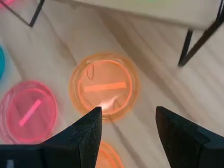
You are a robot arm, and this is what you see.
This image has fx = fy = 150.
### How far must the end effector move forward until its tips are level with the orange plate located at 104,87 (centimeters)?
22.7 centimeters

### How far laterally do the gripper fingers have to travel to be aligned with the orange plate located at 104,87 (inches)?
1.5 inches to the left

